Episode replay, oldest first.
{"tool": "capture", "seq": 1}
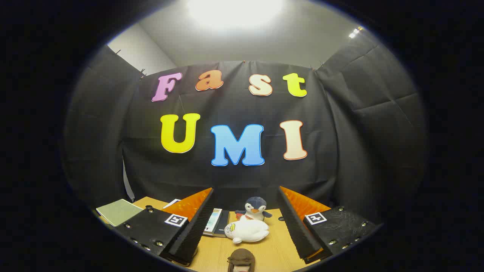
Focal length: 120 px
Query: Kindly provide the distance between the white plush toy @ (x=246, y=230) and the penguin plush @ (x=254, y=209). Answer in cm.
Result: 12.3
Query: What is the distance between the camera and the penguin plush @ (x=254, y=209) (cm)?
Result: 47.0
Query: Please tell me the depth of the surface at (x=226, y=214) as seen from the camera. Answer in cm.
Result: 60.6
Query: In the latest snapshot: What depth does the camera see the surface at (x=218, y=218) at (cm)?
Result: 51.6
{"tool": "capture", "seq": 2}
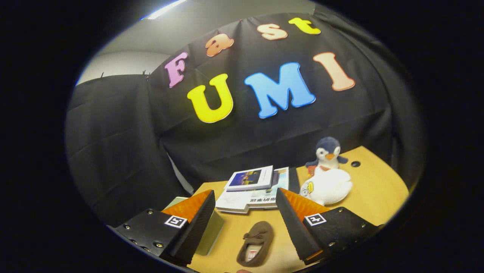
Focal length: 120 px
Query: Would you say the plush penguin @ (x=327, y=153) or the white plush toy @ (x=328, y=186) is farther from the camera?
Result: plush penguin
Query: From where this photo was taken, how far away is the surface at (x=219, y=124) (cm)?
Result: 80.2
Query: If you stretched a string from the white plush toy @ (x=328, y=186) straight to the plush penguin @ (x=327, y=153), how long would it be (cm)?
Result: 14.1
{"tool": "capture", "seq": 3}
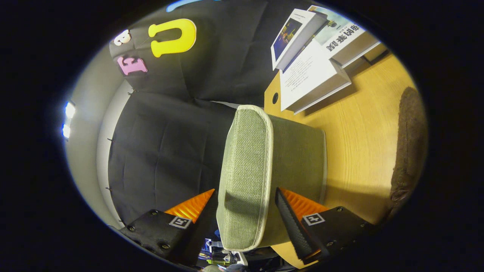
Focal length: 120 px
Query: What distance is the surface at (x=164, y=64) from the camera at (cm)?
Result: 53.7
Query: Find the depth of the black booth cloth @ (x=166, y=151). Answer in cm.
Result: 84.7
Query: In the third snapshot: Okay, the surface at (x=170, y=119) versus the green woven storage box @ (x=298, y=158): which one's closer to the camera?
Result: green woven storage box @ (x=298, y=158)
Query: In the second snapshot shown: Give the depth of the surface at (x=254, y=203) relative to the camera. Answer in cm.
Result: 42.7
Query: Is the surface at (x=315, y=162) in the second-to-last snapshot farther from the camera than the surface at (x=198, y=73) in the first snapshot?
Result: No
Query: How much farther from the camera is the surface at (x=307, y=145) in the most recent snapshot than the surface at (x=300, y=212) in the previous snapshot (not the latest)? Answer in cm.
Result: 11.7
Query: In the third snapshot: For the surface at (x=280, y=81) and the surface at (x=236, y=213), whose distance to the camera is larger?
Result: surface at (x=280, y=81)
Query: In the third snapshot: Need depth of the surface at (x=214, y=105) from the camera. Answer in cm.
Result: 100.4
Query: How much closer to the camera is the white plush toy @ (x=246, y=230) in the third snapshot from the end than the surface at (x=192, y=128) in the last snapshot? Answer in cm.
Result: 55.9
